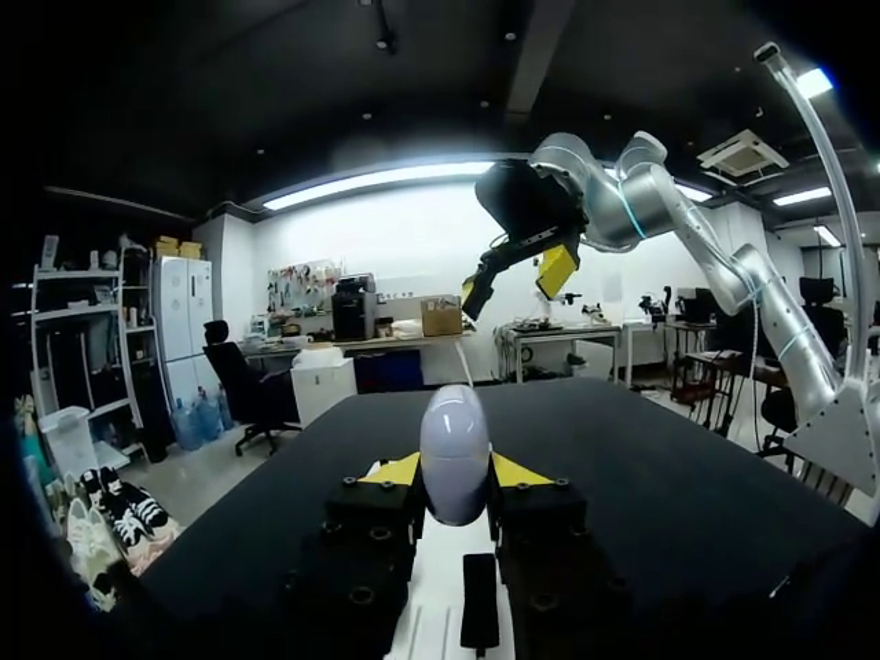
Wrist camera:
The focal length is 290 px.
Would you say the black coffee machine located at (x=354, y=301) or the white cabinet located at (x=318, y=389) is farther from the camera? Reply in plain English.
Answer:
Of the two, the black coffee machine located at (x=354, y=301) and the white cabinet located at (x=318, y=389), the farther is the black coffee machine.
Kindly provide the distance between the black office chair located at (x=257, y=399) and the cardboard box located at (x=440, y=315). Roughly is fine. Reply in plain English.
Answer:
distance from the black office chair located at (x=257, y=399) to the cardboard box located at (x=440, y=315) is roughly 1689 mm
